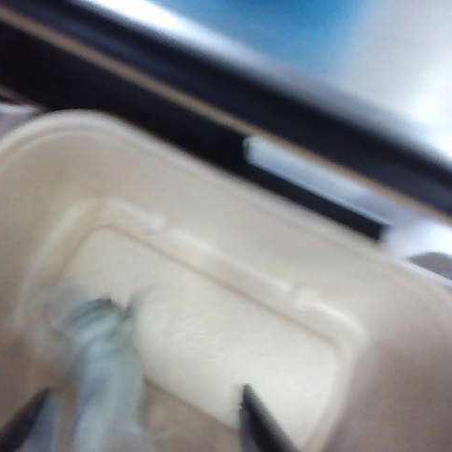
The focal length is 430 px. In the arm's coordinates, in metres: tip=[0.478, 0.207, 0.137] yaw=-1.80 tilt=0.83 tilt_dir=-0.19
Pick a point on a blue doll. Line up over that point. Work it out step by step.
Blue doll: at (103, 378)
Going straight down, the gripper lands at: (181, 370)
Offset right in the picture ≈ -0.033 m
Offset up in the picture ≈ -0.004 m
Picture right, in the arm's axes = (cos(yaw), sin(yaw)) = (cos(-1.80), sin(-1.80)) = (-0.227, -0.974)
Picture up, in the arm's axes = (-sin(yaw), cos(yaw)) = (0.974, -0.227)
Move = offset right × picture right + offset up × picture up = -0.033 × (-0.227, -0.974) + (-0.004) × (0.974, -0.227) = (0.004, 0.033) m
Target = tip + move = (0.478, 0.207) + (0.004, 0.033) = (0.482, 0.240) m
Length of the move = √(0.004² + 0.033²) = 0.033 m
Lined up before the move (within 0.02 m)? 0.033 ≥ 0.02, so no
